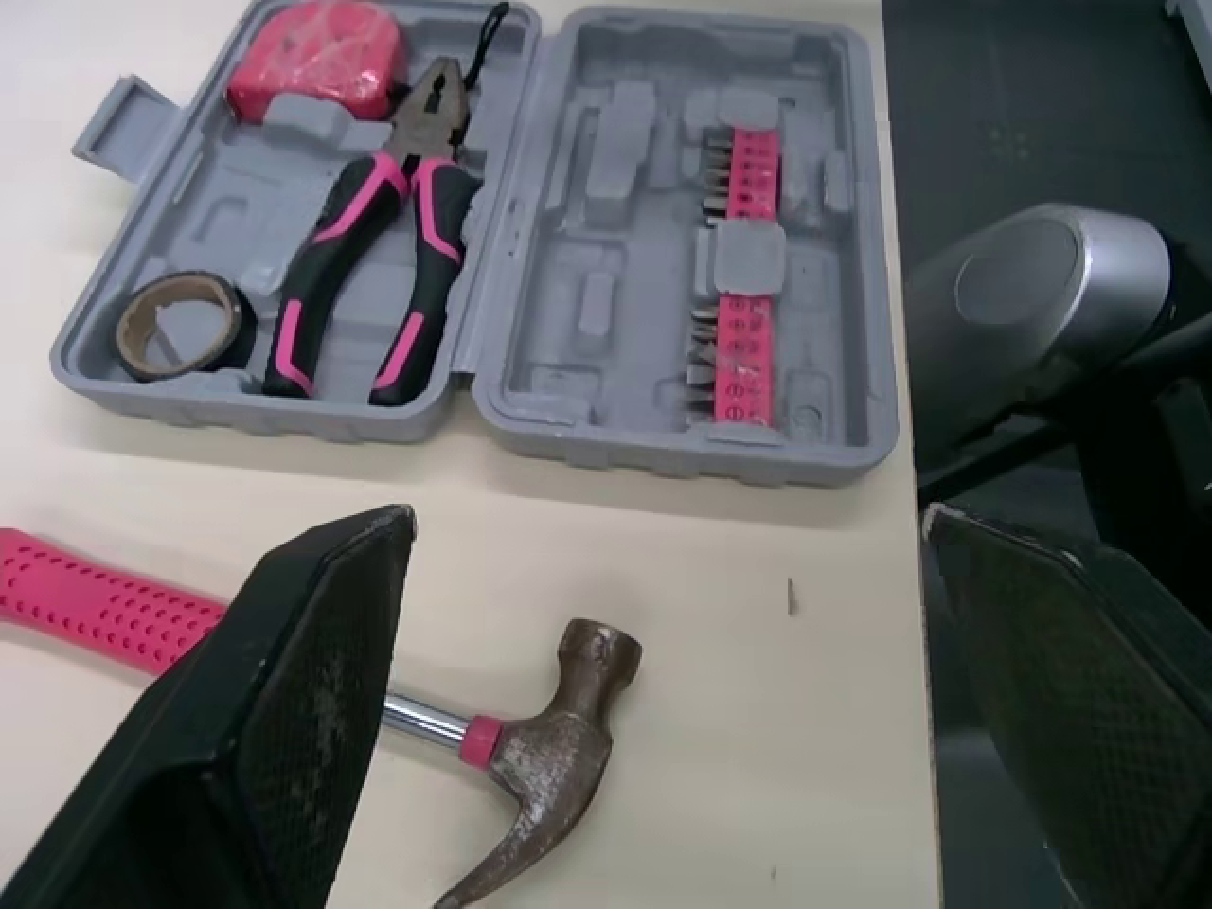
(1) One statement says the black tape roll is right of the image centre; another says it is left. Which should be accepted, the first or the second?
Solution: the second
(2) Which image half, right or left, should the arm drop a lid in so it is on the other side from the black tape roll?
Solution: right
